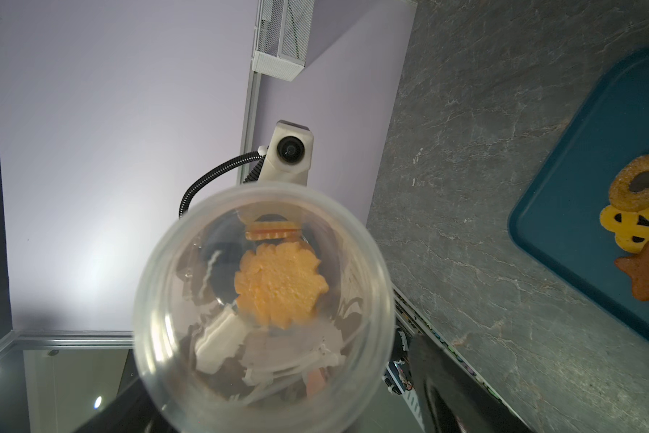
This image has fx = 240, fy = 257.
Lateral offset direction of the blue tray @ (556,228) relative to the TCP: left or right?
Answer: Right, I think.
Along the gripper's pointing direction, how far is the fingertip plane from the blue tray @ (556,228)? In cm, please. Round it.
Answer: 19 cm from the fingertips.
